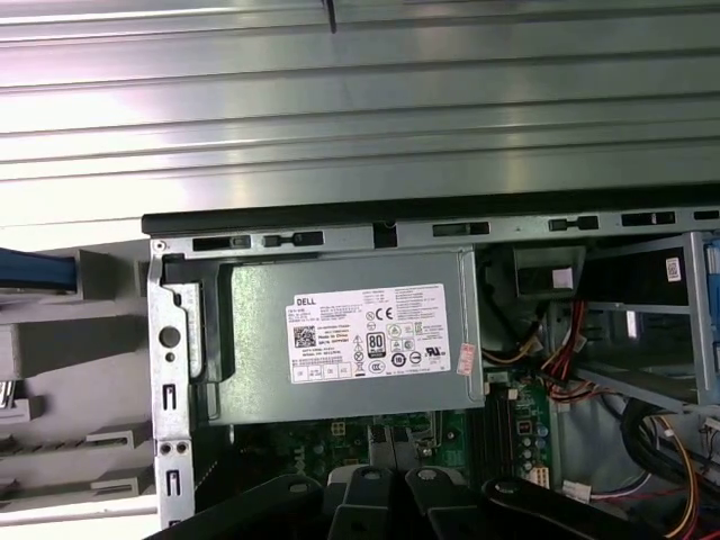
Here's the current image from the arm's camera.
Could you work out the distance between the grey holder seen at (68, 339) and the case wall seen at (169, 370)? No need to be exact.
Roughly 0.12m in a straight line.
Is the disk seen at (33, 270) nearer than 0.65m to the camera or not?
yes
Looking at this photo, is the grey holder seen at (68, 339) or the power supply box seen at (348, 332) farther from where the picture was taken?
The grey holder, it's more distant.
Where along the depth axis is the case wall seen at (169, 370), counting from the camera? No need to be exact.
I'd estimate 0.20m.
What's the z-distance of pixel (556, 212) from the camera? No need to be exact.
0.21m.
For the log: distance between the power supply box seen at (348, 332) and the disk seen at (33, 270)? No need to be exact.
I'd say 0.22m.
